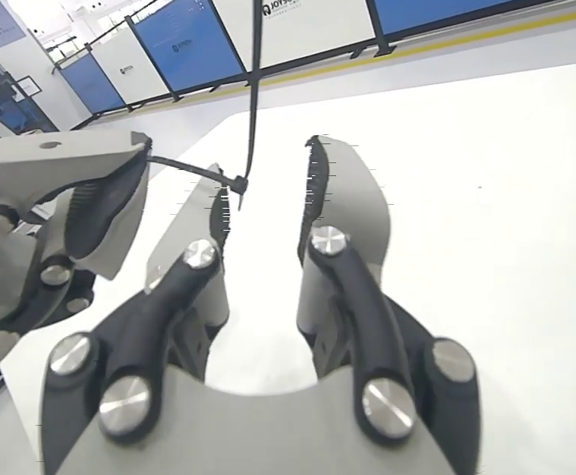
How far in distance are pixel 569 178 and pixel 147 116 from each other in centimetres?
393.0

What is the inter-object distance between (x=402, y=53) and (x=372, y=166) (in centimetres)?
195.8

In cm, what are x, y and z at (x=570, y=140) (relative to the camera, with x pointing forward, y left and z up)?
(30.1, -24.8, 8.8)

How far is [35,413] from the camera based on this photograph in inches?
12.80

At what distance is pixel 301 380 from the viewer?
0.257 meters

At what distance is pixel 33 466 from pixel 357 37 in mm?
2662

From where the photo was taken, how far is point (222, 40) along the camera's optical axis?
8.811 feet

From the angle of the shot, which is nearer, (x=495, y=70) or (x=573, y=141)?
(x=573, y=141)

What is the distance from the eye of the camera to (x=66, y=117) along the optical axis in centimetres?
409.1

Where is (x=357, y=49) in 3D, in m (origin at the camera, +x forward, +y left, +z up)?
(2.217, -0.508, 1.322)

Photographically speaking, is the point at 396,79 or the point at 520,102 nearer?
the point at 520,102

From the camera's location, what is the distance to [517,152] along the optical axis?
31.8 centimetres

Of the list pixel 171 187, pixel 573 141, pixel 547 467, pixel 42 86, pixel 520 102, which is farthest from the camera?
pixel 42 86

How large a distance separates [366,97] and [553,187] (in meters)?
0.300

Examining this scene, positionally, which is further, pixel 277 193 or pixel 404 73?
pixel 404 73

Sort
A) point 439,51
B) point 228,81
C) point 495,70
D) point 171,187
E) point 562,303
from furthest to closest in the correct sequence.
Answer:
1. point 228,81
2. point 439,51
3. point 495,70
4. point 171,187
5. point 562,303

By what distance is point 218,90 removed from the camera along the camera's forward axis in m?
3.121

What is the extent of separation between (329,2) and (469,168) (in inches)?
90.68

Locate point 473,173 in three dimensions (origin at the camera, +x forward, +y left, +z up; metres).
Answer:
(0.321, -0.174, 0.063)

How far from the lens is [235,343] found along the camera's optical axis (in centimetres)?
30.0

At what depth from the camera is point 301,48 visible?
2.410 m

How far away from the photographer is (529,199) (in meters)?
0.280
